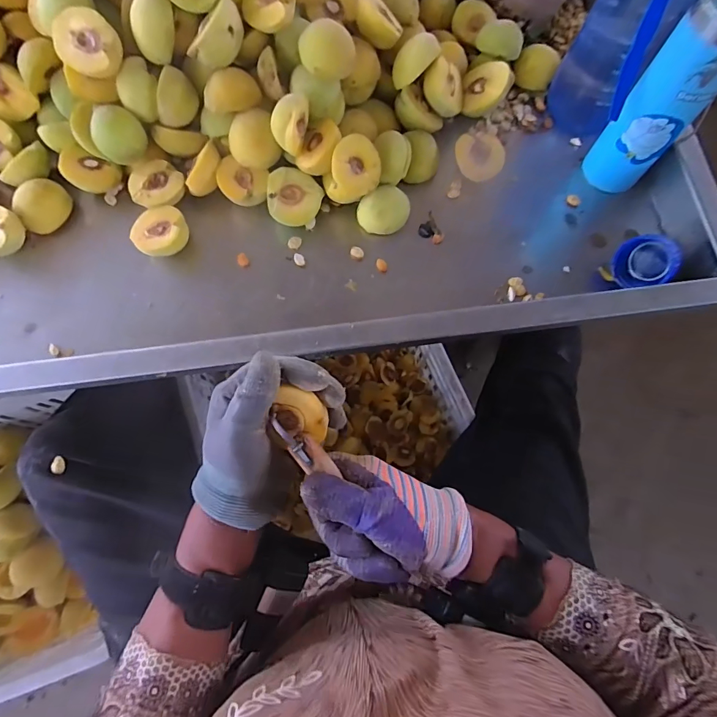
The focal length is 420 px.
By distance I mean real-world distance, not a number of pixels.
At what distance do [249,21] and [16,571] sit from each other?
75.1 centimetres

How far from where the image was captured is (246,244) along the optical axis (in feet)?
1.602

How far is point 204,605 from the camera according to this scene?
0.288 metres

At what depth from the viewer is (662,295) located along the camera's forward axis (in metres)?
0.418

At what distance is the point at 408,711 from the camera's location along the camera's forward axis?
0.241 meters

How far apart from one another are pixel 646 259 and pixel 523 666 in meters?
0.420

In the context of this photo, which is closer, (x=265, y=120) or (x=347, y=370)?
(x=265, y=120)

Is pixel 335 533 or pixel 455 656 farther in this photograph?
pixel 335 533

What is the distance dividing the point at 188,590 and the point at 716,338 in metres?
1.208

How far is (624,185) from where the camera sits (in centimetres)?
50.6

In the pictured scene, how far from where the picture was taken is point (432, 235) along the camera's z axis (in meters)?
0.496

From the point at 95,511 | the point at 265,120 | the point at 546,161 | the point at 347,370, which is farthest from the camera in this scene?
the point at 347,370

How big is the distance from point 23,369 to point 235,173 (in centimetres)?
30.0

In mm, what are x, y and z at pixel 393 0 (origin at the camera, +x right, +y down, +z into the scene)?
(40, -416, 493)

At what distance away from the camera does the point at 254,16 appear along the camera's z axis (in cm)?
43.9

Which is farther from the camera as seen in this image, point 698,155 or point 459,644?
point 698,155

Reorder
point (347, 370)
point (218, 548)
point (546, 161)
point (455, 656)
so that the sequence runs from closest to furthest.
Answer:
point (455, 656) → point (218, 548) → point (546, 161) → point (347, 370)

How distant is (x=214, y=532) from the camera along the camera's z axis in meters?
0.304

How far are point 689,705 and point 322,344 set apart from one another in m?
0.364

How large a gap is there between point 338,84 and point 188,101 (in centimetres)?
17.1

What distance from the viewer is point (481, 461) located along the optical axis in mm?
638

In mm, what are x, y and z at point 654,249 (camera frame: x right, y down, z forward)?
(318, -117, 454)

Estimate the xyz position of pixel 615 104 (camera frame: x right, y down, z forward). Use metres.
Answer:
(0.256, -0.252, 0.420)
